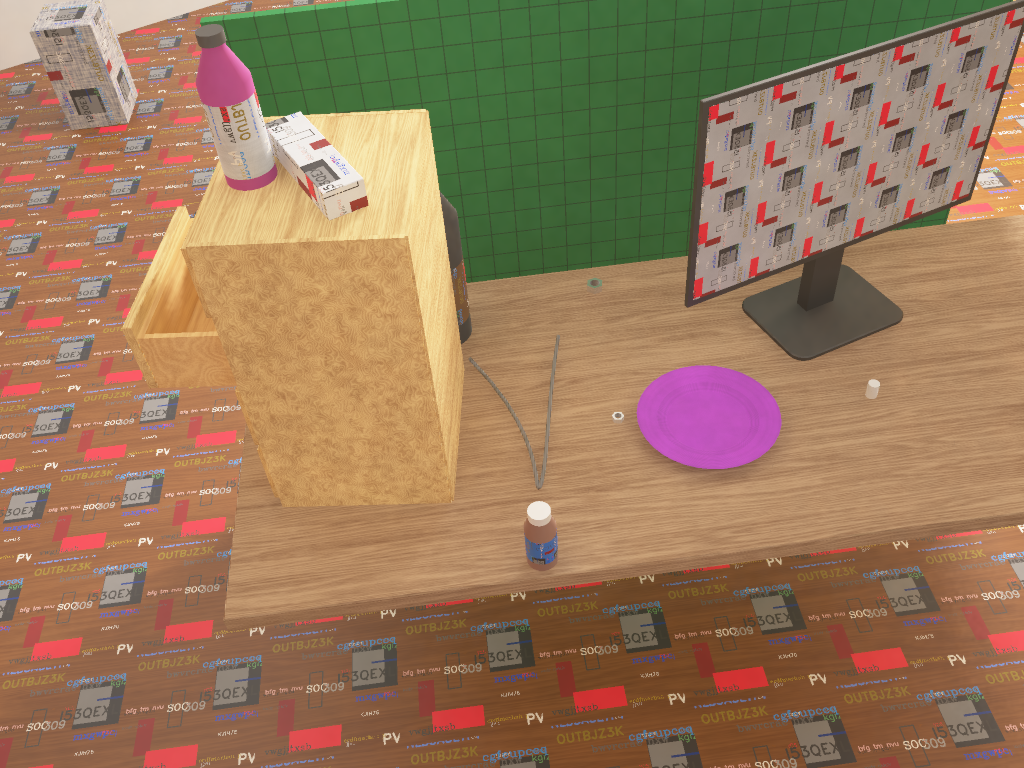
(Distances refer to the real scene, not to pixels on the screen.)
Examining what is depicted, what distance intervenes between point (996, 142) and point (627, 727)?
2.382 m

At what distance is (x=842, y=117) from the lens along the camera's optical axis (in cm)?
133.8

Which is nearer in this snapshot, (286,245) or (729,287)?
(286,245)

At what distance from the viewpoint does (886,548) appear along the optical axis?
2093 millimetres

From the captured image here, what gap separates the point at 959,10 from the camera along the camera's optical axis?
1735mm

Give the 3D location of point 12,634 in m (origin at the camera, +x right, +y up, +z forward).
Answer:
(-1.072, -0.538, 2.085)

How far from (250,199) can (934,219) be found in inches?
60.07

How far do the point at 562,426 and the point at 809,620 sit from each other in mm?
847

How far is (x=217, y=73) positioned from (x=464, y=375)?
2.146 ft

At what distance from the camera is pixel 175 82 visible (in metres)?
3.854

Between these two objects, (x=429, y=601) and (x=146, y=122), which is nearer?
(x=429, y=601)

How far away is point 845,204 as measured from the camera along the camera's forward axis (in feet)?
4.787

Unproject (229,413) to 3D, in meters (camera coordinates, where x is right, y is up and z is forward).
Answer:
(-0.732, -0.076, 2.517)

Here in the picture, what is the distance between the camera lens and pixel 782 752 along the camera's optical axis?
70.62 inches

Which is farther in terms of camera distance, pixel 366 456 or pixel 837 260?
pixel 837 260

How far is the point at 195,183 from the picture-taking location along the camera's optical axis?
3.315m

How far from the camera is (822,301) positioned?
1607 mm
